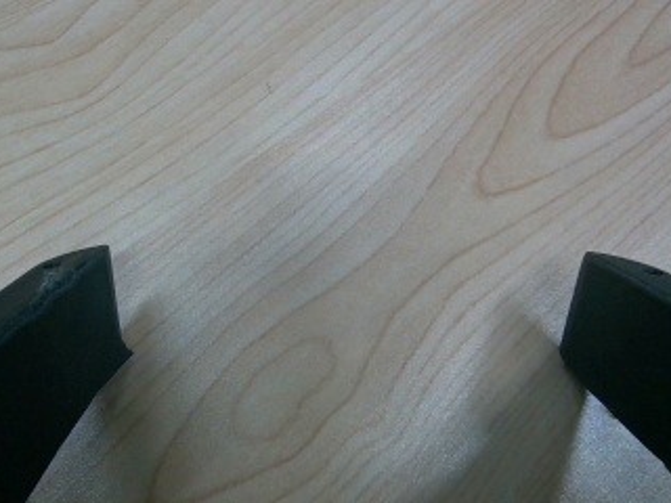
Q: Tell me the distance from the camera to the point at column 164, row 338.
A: 91 mm
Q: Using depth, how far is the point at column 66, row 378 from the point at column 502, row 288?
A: 86 mm
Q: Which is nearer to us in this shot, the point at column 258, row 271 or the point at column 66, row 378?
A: The point at column 66, row 378
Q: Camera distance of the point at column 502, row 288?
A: 103 mm
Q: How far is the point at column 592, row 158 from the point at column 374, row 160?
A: 56 mm
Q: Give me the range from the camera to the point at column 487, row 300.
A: 101 mm
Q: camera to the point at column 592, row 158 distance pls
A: 121 mm
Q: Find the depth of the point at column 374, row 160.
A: 114 mm
